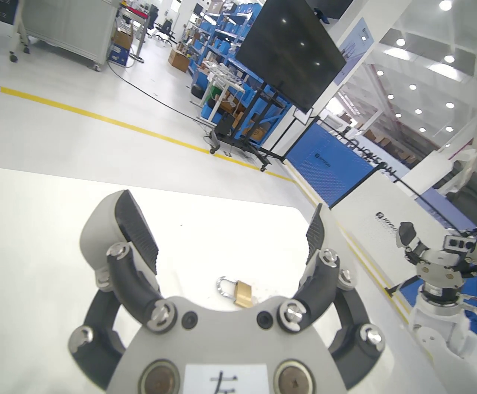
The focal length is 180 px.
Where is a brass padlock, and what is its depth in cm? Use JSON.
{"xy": [242, 293], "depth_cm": 33.9}
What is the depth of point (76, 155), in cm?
117.5
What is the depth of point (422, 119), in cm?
452.1
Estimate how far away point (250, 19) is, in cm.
331.9
